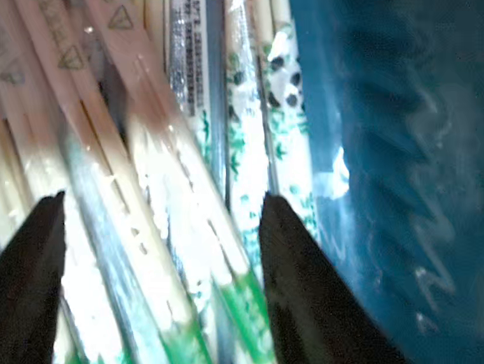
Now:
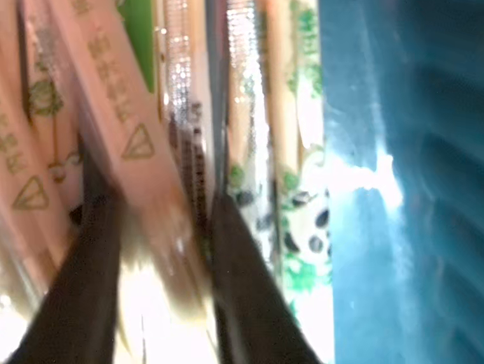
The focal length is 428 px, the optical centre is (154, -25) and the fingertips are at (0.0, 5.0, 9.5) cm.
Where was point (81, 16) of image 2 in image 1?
out of view
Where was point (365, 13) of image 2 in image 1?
out of view
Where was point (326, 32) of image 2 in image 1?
out of view
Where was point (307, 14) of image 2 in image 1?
out of view
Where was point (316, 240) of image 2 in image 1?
[292, 97]
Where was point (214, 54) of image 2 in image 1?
out of view
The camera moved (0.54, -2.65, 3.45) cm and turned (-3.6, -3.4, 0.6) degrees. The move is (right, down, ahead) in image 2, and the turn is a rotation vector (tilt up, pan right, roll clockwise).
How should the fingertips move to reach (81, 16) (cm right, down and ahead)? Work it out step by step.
In image 1: out of view, so can't triangulate
Depth by eye ~ 8.0 cm
Right of the camera = (x - centre x) * depth / focal length = (81 - 154) * 8.0 / 428 = -1.4 cm
Down from the camera = (y - centre y) * depth / focal length = (16 - (-25)) * 8.0 / 428 = 0.8 cm
From the fingertips = (right, down, depth) - fingertips = (-1.4, 0.8, 8.0) - (0.0, 5.0, 9.5) = (-1.4, -4.2, -1.5) cm
Between the fingers? no
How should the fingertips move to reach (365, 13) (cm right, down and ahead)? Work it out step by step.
In image 1: out of view, so can't triangulate
Depth by eye ~ 9.5 cm
Right of the camera = (x - centre x) * depth / focal length = (365 - 154) * 9.5 / 428 = 4.7 cm
Down from the camera = (y - centre y) * depth / focal length = (13 - (-25)) * 9.5 / 428 = 0.8 cm
From the fingertips = (right, down, depth) - fingertips = (4.7, 0.8, 9.5) - (0.0, 5.0, 9.5) = (4.7, -4.2, 0.0) cm
Between the fingers? no
